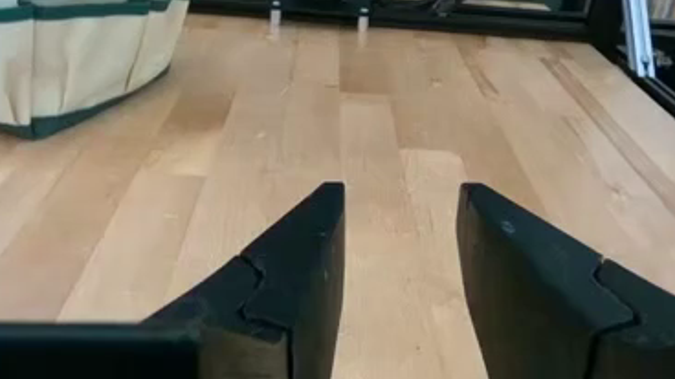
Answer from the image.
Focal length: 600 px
Compared with the fingertips, the bag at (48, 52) sits off to the side by 22 centimetres to the left.
Along the tool axis, the bag sits beyond the tool tip by 31 centimetres.
